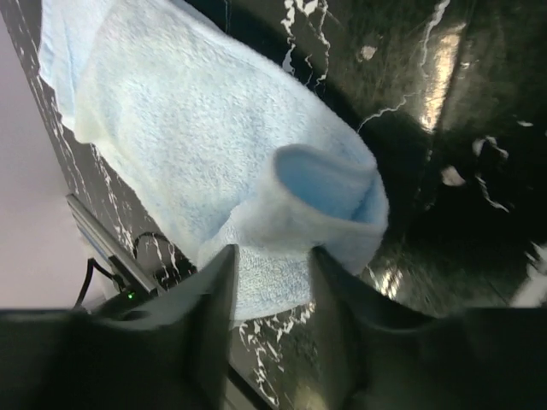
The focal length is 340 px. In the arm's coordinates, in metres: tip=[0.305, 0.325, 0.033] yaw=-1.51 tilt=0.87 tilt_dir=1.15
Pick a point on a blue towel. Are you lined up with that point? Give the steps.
Blue towel: pixel (232, 155)
Spot straight below the gripper: (272, 252)
Offset right in the picture ≈ -0.036 m
Offset up in the picture ≈ 0.033 m
Picture right, in the arm's axes = (cos(yaw), sin(yaw)) = (cos(-1.51), sin(-1.51)) = (0.061, -0.998)
Picture up, in the arm's axes = (-sin(yaw), cos(yaw)) = (0.998, 0.061)
Move = offset right · picture right + offset up · picture up = -0.036 · (0.061, -0.998) + 0.033 · (0.998, 0.061) = (0.031, 0.038) m
Target = tip + move = (0.305, 0.325) + (0.031, 0.038) = (0.336, 0.363) m
Distance to move = √(0.031² + 0.038²) = 0.049 m
Lined up (within 0.02 m)? 0.049 ≥ 0.02, so no
